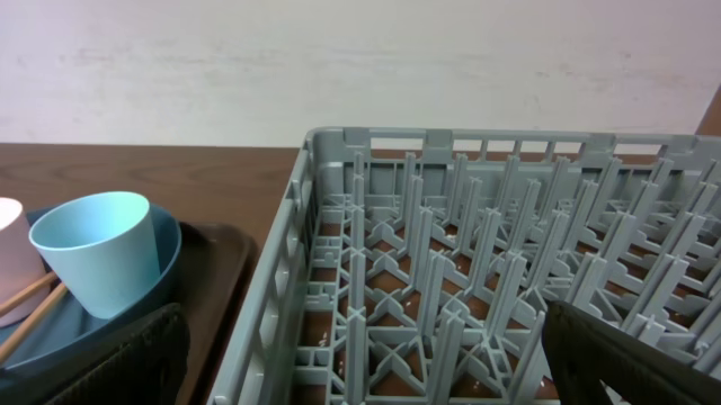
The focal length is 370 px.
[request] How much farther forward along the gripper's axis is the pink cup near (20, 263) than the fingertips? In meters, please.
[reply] Approx. 0.157 m.
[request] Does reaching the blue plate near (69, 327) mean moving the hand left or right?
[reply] Left.
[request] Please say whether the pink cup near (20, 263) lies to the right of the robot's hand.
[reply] No.
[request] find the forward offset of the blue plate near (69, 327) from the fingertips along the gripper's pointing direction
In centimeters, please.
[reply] Approx. 14.5 cm.
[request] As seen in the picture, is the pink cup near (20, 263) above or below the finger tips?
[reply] Above.
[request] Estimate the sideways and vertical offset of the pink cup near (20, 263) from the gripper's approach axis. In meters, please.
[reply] Left by 0.256 m; down by 0.087 m.
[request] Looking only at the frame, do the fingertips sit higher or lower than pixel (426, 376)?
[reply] Higher.
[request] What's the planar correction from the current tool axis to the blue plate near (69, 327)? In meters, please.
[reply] Left by 0.229 m; down by 0.140 m.
